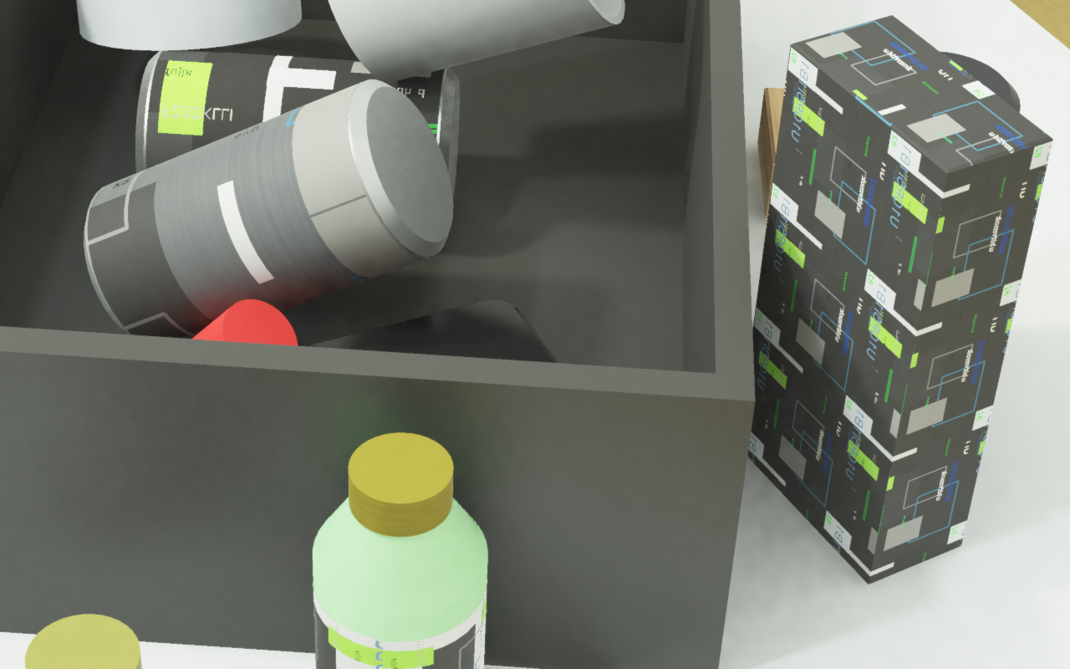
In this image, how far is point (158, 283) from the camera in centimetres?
79.6

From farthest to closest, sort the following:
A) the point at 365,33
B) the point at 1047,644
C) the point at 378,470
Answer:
the point at 365,33 → the point at 1047,644 → the point at 378,470

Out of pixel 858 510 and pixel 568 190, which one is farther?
pixel 568 190

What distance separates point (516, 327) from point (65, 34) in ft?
0.937

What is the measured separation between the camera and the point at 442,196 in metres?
0.804

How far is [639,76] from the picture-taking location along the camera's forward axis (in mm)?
1004

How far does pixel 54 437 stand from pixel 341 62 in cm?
25.9

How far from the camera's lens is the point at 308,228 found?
2.531 ft

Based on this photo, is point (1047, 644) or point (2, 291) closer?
point (1047, 644)

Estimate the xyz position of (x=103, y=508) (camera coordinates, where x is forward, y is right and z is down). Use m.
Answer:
(0.693, -0.134, 0.054)

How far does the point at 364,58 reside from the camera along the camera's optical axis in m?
0.840

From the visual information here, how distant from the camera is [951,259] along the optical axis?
0.682 metres

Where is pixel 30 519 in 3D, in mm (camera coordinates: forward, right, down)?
(698, -157, 58)

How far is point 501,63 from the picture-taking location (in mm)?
1008

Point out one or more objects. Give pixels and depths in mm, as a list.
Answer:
- can (272, 214): 774 mm
- box (888, 289): 701 mm

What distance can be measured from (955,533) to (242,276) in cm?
26.5

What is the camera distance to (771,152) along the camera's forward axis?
36.09 inches

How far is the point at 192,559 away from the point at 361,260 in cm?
13.1
